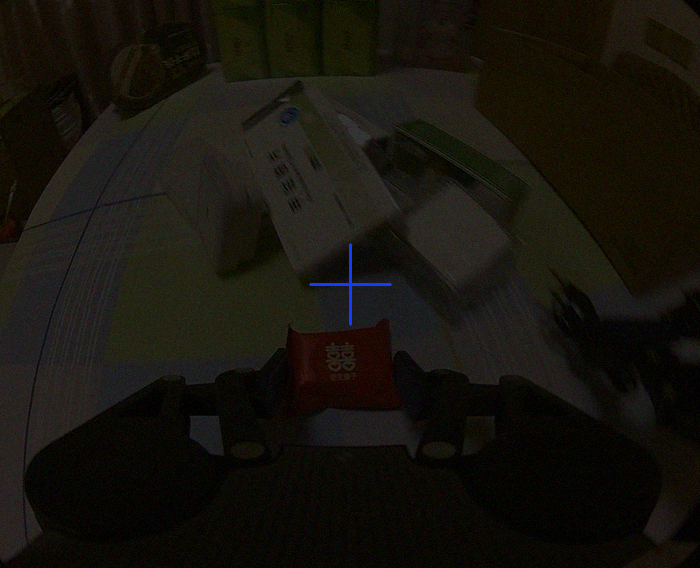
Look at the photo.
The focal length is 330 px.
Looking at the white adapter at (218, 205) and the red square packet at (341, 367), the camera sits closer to the red square packet.
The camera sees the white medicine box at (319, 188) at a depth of 19cm.
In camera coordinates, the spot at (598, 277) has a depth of 21cm.
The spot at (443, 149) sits 21cm from the camera.
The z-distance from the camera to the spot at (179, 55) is 40cm.
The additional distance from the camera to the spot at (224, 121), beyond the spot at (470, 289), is 17cm.
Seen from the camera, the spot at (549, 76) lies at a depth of 23cm.
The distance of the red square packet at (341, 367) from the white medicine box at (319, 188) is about 11cm.
